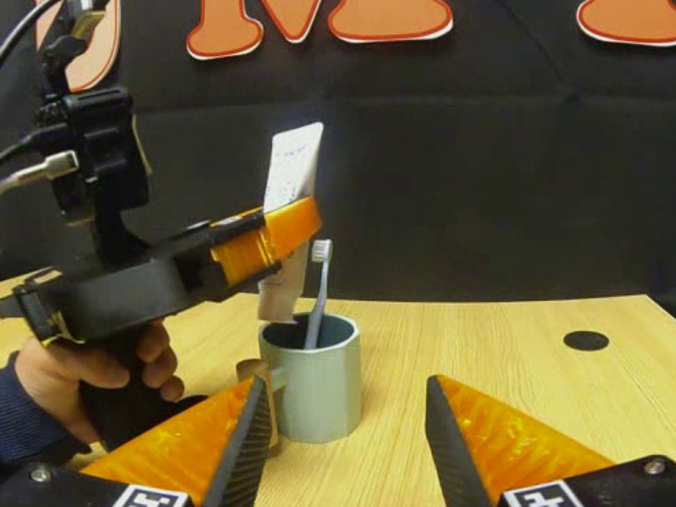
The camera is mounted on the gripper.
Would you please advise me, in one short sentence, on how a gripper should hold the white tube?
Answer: Please grip it gently but securely, so that it doesn't slip or get its contents squeezed out.
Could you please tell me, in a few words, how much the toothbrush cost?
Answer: Sorry, the photo can't show that.
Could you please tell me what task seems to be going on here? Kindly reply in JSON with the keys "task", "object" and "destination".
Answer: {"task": "placing an item into a container, or taking it out", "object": "white tube", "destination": "cup, if it is being placed"}
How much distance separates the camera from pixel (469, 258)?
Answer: around 532 millimetres
